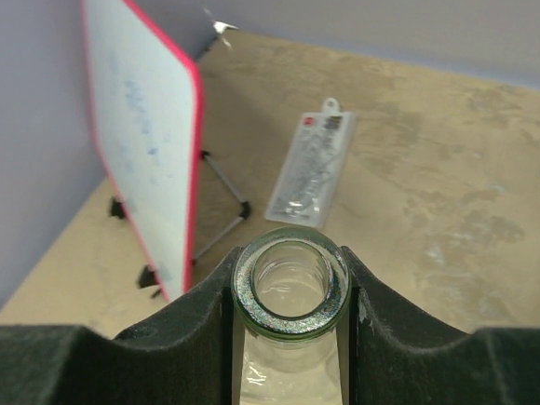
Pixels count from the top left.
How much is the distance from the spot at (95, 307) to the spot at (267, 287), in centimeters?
The distance is about 54.7 centimeters.
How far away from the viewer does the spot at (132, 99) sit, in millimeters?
Depth: 452 millimeters.
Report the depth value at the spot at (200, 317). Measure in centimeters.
The camera is 8.3 centimeters from the spot at (200, 317).
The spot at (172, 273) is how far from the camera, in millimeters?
I'd estimate 446 millimeters.
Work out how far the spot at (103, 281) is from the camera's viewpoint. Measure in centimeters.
Its depth is about 59.6 centimeters.
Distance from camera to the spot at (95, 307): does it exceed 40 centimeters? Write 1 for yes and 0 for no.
1
